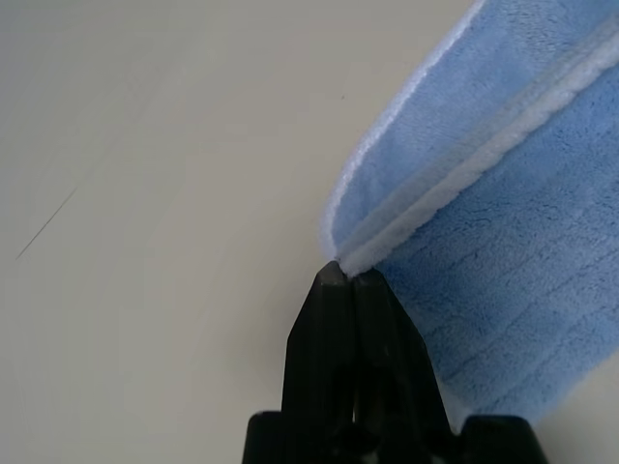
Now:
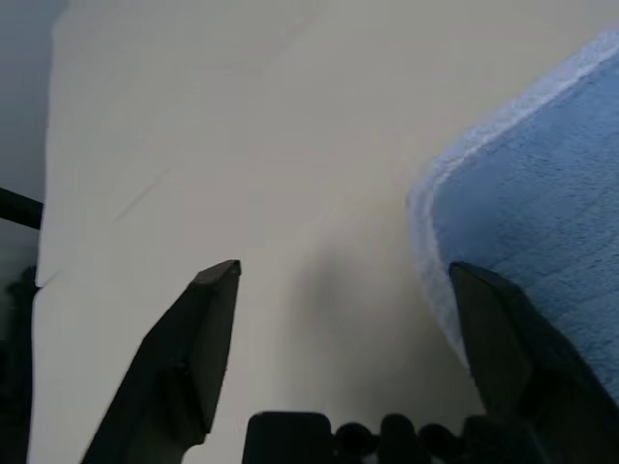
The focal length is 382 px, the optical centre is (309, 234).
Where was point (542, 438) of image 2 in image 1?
on the gripper
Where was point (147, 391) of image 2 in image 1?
on the gripper
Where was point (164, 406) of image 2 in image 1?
on the gripper
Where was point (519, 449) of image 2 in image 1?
on the gripper
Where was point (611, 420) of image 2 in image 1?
on the gripper
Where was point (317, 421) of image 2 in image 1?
on the gripper
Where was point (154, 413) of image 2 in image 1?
on the gripper
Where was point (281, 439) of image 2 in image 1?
on the gripper
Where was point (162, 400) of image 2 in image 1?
on the gripper
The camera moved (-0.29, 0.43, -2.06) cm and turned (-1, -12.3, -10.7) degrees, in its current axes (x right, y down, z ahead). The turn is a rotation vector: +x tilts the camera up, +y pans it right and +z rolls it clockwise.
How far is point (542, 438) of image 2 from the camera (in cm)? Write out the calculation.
Match in image 1: it moves with the camera, so can't triangulate
Depth ≈ 7.3 cm
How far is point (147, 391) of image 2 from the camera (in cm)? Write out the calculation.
Match in image 1: it moves with the camera, so can't triangulate
Depth ≈ 6.7 cm
